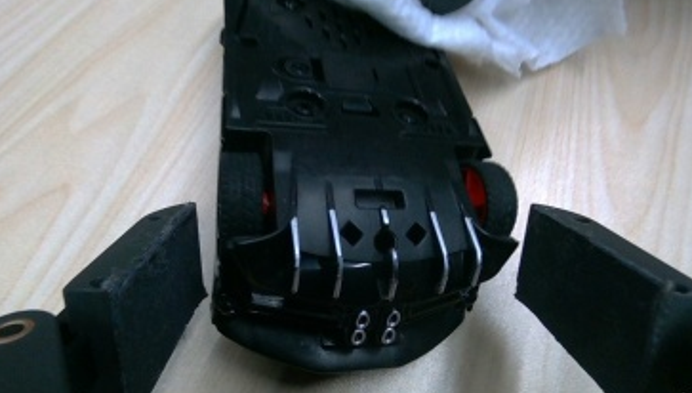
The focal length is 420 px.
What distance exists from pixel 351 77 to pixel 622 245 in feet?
0.205

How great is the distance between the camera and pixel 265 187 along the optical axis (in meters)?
0.078

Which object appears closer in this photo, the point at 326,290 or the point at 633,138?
the point at 326,290

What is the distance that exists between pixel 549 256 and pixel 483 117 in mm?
76

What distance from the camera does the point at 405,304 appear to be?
0.080 m

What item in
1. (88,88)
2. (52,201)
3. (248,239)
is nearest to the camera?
(248,239)

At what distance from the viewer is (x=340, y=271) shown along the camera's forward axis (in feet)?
0.229

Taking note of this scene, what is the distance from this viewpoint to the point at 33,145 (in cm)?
13.7

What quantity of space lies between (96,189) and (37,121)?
41 millimetres

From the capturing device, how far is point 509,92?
0.506 ft

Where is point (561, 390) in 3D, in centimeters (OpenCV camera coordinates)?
(5.3, 4.8, 10.5)

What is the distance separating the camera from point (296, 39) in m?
0.099

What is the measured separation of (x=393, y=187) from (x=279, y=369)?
59mm

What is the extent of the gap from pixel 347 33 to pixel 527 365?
0.096 meters

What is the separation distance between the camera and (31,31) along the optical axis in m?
0.165

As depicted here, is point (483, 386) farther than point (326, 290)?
Yes

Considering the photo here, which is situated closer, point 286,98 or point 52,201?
point 286,98

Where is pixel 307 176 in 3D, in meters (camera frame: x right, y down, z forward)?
(-0.007, -0.004, 0.076)

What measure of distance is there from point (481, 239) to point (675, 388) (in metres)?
0.035

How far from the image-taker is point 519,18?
5.71 inches

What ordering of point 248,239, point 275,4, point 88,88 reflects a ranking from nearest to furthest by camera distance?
point 248,239
point 275,4
point 88,88

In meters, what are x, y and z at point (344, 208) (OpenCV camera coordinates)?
(0.000, 0.002, 0.074)

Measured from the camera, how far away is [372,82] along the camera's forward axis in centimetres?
9.6
